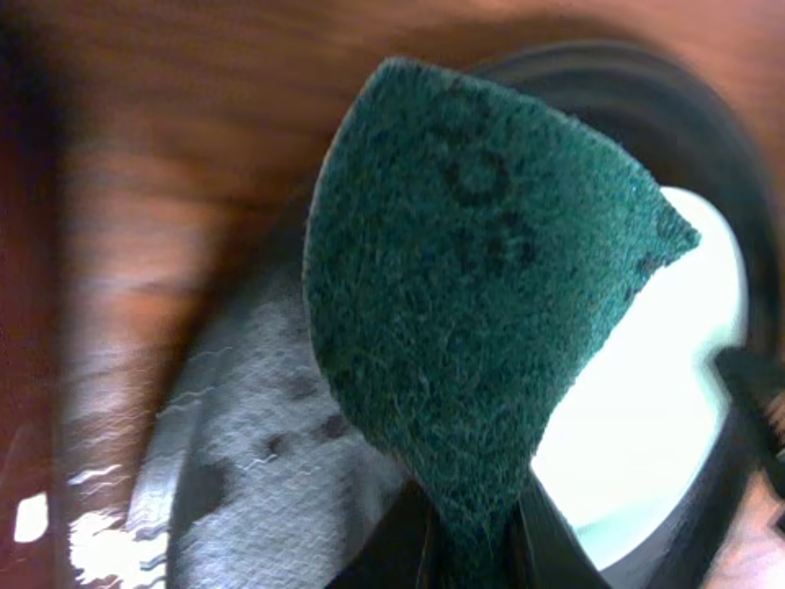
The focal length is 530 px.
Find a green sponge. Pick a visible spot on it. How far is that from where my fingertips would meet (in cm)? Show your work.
Where the fingertips would meet: pixel (467, 483), depth ≈ 9.5 cm
Green sponge: pixel (494, 228), depth ≈ 7.7 cm
Ahead = object depth - fingertip depth = 7.7 - 9.5 = -1.8 cm
Right of the fingertips ≈ 0.4 cm
Down from the fingertips ≈ -4.3 cm
Total distance = √(ahead² + right² + down²) = √((-1.8)² + 0.4² + (-4.3)²) = 4.7 cm
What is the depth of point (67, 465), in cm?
13.6
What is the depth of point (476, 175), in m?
0.078
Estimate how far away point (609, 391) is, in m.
0.264
